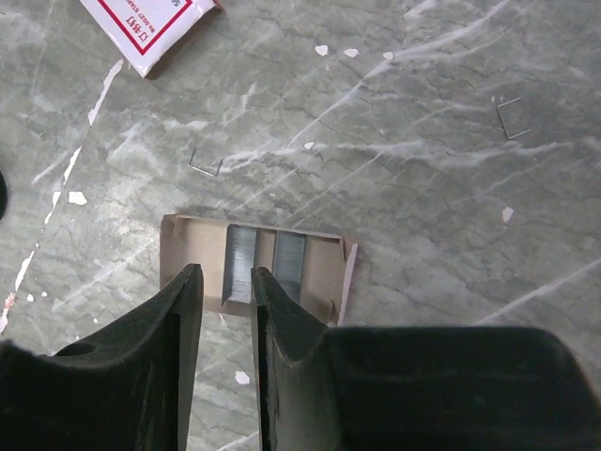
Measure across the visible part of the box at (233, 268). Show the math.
True size ≈ 8.1 cm
Edge pixels: (160, 259), (349, 283)
Apparent size = √((349 - 160)² + (283 - 259)²) = 191 px
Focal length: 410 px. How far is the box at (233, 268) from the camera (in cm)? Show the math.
Distance = focal length · true size / apparent size = 410 · 8.1 / 191 = 17.4 cm
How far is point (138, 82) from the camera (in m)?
0.167
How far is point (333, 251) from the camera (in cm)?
16.8
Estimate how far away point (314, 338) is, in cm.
7.9
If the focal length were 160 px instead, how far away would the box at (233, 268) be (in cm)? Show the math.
Distance = focal length · true size / apparent size = 160 · 8.1 / 191 = 6.8 cm
